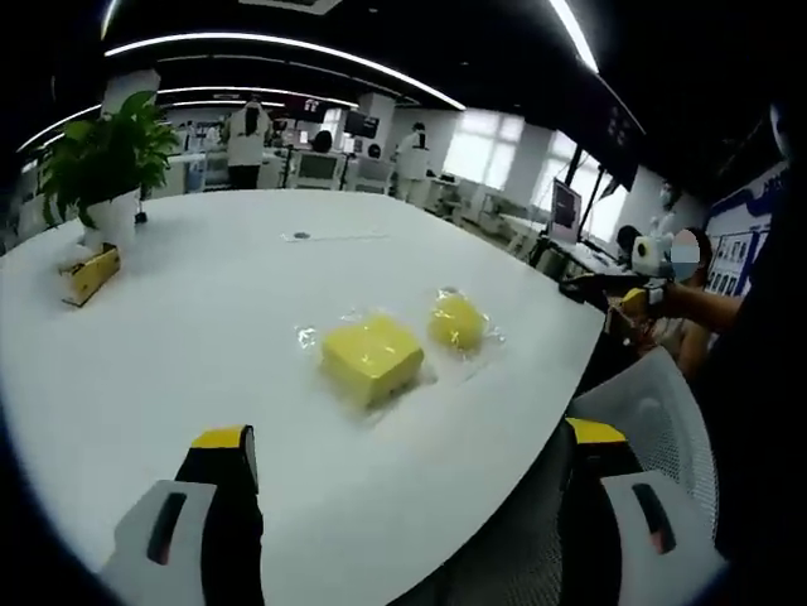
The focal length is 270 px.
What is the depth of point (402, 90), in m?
4.656
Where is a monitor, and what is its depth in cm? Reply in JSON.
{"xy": [359, 125], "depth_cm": 313.6}
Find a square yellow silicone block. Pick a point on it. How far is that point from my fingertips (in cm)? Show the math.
Where the fingertips would meet: pixel (402, 406), depth ≈ 12.4 cm
Square yellow silicone block: pixel (371, 356), depth ≈ 24.9 cm
Ahead = object depth - fingertip depth = 24.9 - 12.4 = 12.5 cm
Right of the fingertips ≈ -3.2 cm
Down from the fingertips ≈ 0.0 cm
Total distance = √(ahead² + right² + down²) = √(12.5² + (-3.2)² + 0.0²) = 12.9 cm
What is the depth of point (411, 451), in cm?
21.2
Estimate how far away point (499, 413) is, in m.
0.275
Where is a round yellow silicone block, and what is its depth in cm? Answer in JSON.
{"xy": [458, 325], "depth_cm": 34.5}
